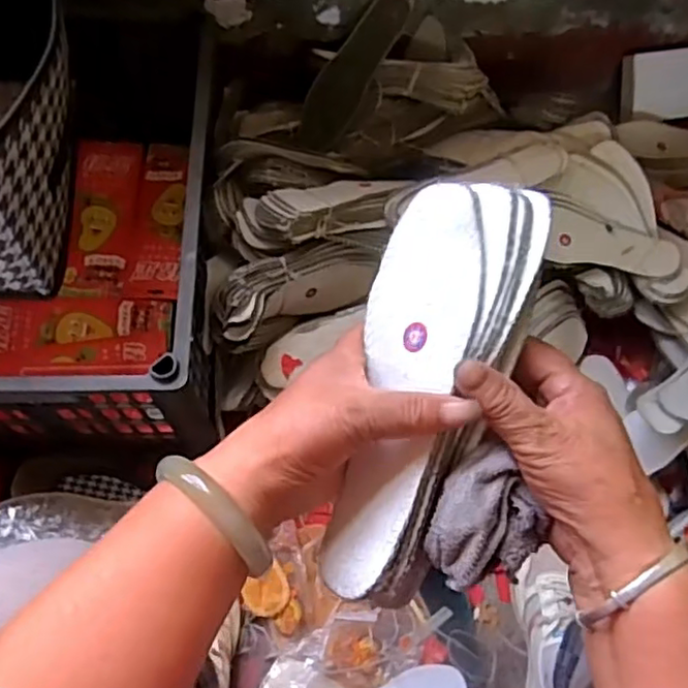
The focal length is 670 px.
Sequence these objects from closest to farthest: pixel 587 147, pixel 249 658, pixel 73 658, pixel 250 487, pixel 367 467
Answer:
pixel 73 658
pixel 250 487
pixel 367 467
pixel 249 658
pixel 587 147

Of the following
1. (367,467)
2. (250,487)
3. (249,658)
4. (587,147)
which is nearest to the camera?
(250,487)

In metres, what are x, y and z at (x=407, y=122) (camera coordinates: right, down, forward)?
(0.089, -0.305, 0.949)

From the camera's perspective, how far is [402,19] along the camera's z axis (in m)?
0.906

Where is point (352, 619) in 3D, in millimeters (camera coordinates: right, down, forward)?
(10, 317, 747)

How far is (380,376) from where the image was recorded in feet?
1.177

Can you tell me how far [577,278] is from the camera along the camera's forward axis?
2.900 ft

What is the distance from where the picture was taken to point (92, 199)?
0.923 m

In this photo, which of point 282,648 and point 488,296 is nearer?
point 488,296

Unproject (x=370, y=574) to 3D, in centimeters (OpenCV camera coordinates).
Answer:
(1.3, 11.6, 32.8)

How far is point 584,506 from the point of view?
29.9 cm

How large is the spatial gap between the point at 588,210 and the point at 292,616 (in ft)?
2.065

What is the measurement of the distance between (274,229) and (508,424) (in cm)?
50.8

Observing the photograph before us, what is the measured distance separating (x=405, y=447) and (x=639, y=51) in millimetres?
1042

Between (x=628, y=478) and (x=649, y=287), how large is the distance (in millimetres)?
632

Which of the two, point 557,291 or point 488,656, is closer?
point 488,656

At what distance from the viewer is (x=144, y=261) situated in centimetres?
89.2

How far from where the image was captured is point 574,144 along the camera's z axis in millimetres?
891

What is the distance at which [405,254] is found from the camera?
0.360 metres

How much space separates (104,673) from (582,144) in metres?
0.842

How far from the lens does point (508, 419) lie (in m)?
0.315

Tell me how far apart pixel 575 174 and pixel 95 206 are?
25.07 inches

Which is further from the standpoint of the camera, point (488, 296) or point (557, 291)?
point (557, 291)
